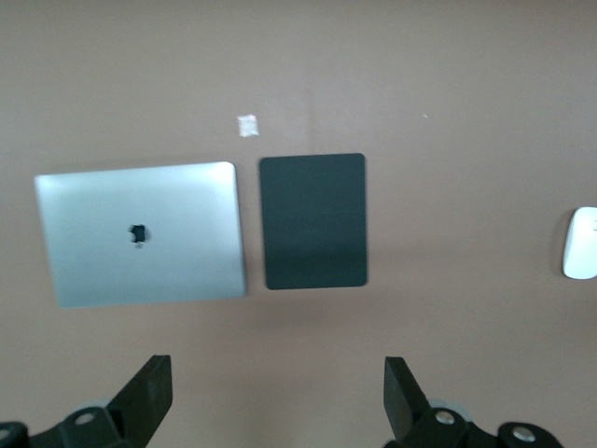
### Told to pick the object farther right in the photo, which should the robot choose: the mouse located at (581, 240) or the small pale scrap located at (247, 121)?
the mouse

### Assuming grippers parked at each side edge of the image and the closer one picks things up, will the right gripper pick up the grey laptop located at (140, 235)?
no

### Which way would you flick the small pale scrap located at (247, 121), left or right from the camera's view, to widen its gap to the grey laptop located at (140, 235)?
right

